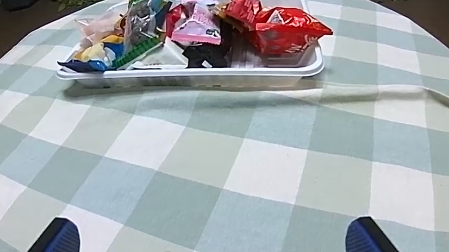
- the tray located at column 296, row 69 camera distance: 11.4 inches
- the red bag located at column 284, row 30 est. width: 1.9 inches
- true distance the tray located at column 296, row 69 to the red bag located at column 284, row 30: 1.7 inches
